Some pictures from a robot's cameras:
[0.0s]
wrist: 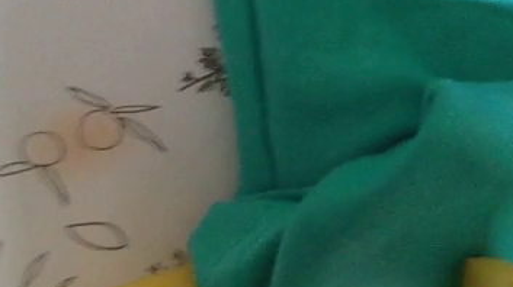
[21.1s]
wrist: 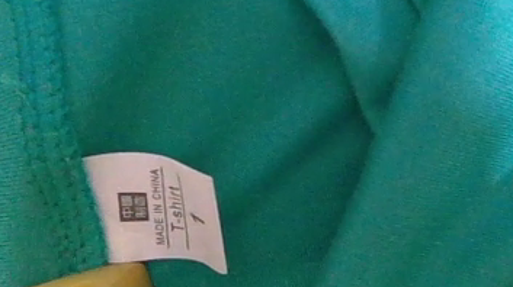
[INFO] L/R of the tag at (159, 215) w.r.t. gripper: left
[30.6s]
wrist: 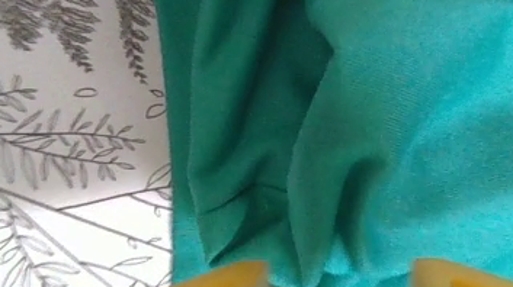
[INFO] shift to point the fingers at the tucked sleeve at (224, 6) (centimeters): left: 2.6, up: 3.1
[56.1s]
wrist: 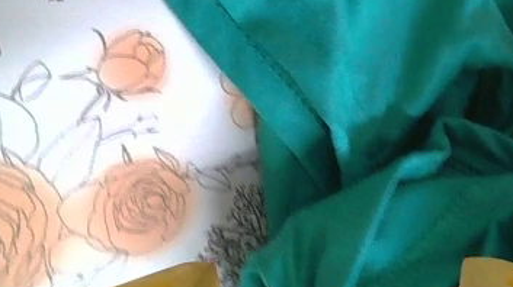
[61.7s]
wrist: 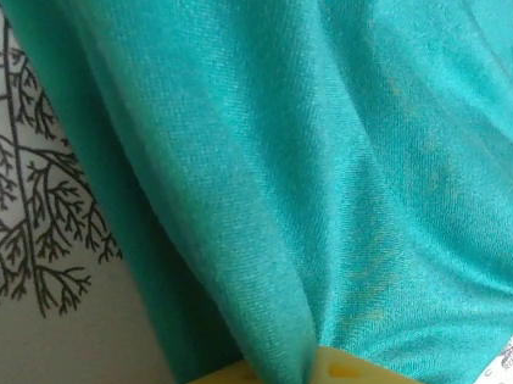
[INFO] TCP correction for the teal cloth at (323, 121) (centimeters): right: 0.5, up: 4.4
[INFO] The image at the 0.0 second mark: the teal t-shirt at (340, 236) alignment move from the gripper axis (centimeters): left: 0.0, up: 1.3
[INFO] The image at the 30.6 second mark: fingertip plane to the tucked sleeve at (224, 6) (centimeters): 5.1
